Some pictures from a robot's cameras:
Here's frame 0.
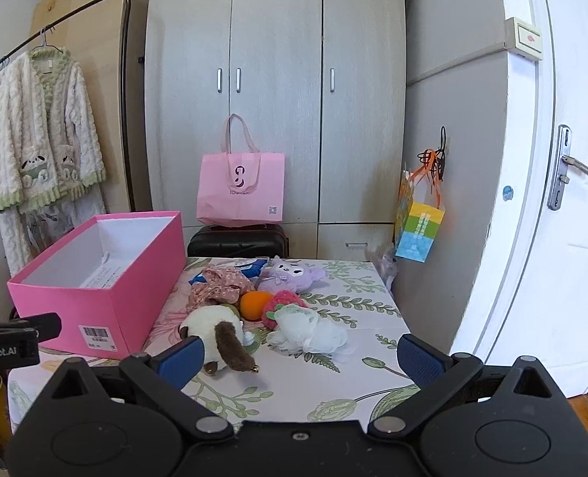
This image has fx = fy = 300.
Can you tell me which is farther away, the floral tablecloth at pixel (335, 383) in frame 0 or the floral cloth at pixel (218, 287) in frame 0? I think the floral cloth.
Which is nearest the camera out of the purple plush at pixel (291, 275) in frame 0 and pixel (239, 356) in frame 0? Pixel (239, 356) in frame 0 sits closer.
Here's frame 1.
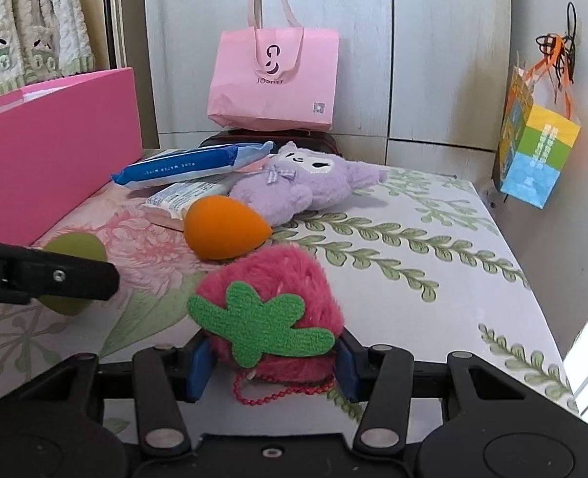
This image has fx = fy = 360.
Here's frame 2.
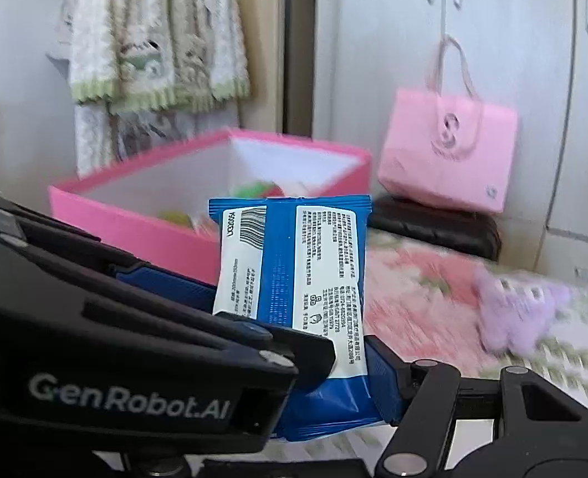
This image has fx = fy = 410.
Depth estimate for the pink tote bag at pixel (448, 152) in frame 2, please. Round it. 92 centimeters or so.
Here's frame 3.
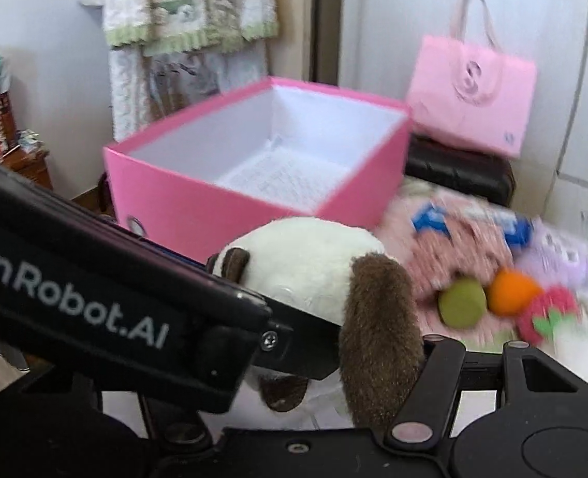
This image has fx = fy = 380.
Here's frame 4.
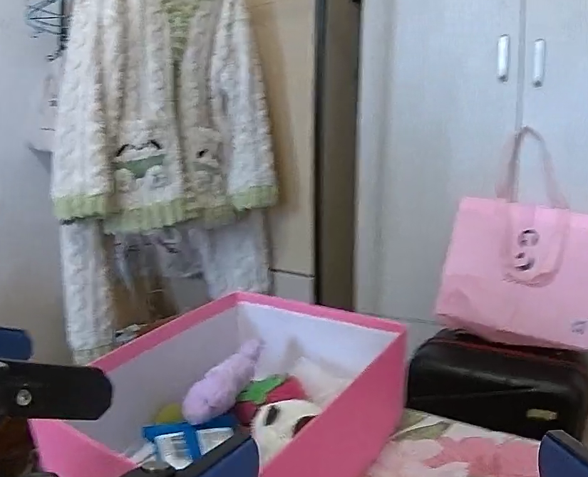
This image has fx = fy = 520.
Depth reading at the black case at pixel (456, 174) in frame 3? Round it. 86 centimeters or so.
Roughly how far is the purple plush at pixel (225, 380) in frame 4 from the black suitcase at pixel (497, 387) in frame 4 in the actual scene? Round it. Estimated: 62 centimeters.
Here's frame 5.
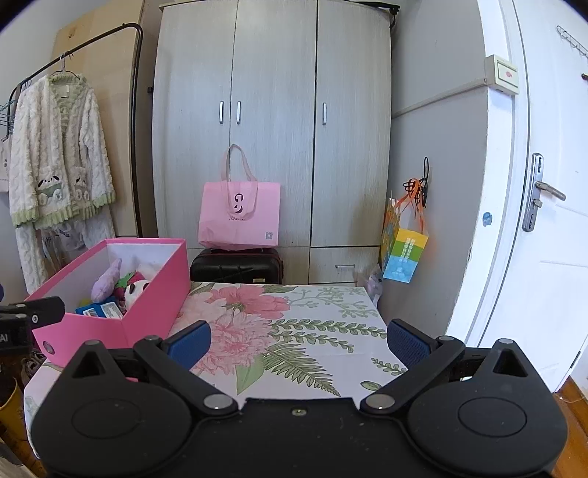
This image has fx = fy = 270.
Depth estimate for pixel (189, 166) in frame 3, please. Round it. Somewhere near 41 centimeters.
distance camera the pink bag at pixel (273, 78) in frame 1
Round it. Close to 83 centimeters.
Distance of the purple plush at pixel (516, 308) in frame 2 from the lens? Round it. Approximately 32 centimeters.
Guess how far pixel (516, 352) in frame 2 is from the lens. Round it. 31 centimeters or so.
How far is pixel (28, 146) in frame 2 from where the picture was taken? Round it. Close to 131 centimeters.
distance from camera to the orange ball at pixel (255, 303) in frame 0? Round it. Around 40 centimeters.
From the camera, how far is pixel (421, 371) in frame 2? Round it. It's 10 centimeters away.
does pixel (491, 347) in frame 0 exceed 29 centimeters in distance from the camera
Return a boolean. true
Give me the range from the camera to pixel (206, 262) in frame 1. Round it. 22 centimeters or so.
